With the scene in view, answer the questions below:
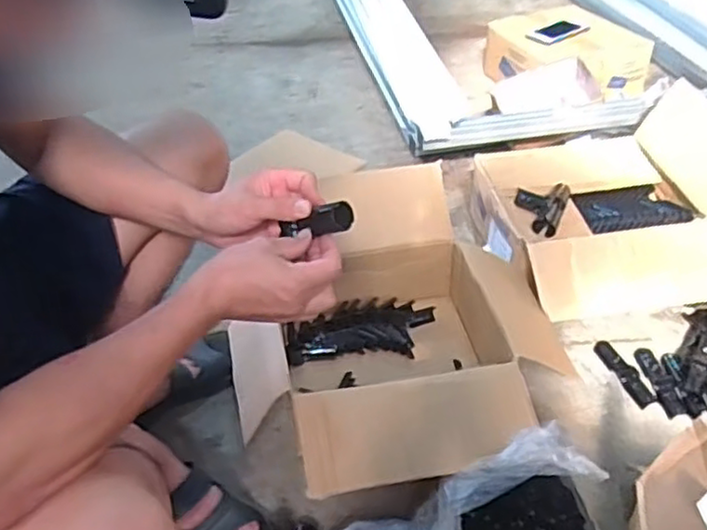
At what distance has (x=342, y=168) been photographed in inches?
60.88

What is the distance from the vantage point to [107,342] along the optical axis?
0.56m

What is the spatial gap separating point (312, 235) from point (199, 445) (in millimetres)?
459

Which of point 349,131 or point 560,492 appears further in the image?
point 349,131

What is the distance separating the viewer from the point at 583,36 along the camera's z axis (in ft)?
5.86

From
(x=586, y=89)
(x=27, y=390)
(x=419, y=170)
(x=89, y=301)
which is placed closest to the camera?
(x=27, y=390)

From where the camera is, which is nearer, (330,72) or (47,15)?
(47,15)

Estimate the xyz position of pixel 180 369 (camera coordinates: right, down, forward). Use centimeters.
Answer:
(-26.5, 16.0, 103.6)

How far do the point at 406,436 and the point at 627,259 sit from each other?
552 mm

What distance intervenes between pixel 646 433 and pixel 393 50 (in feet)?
3.27

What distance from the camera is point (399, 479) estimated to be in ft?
2.77

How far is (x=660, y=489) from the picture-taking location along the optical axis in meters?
0.74

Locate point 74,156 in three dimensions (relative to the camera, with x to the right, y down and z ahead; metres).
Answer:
(-0.328, -0.128, 0.789)

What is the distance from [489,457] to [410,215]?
44.4cm

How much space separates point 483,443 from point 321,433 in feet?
0.67

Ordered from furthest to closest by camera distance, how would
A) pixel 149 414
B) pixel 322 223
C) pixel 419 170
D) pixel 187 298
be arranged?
pixel 419 170 → pixel 149 414 → pixel 322 223 → pixel 187 298

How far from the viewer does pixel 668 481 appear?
2.422 ft

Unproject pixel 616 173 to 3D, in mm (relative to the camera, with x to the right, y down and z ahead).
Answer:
(491, -172, 1323)

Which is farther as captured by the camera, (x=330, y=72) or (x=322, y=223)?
(x=330, y=72)

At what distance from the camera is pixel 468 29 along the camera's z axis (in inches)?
83.08

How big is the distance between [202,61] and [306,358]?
118.1 centimetres

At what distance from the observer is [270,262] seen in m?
0.64

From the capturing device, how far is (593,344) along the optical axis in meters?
1.13
